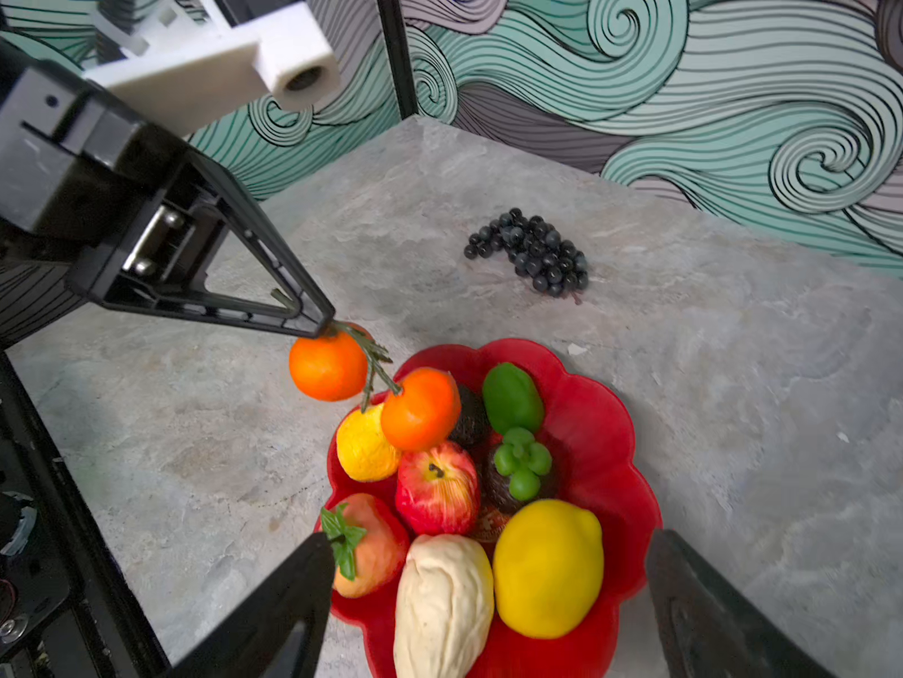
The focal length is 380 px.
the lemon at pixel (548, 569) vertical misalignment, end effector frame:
13.5 cm down
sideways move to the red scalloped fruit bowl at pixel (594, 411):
9.4 cm to the right
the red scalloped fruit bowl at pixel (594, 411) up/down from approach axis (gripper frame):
11.6 cm down
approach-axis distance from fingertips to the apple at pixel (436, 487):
13.1 cm
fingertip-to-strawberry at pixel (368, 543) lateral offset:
7.3 cm to the left
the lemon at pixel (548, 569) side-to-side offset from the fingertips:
3.7 cm to the right
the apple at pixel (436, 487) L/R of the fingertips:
left
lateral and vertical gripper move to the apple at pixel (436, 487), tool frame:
3.4 cm to the left; 12.2 cm down
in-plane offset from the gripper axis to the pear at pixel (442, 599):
2.6 cm to the left; 14.2 cm down
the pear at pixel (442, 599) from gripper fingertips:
16.1 cm
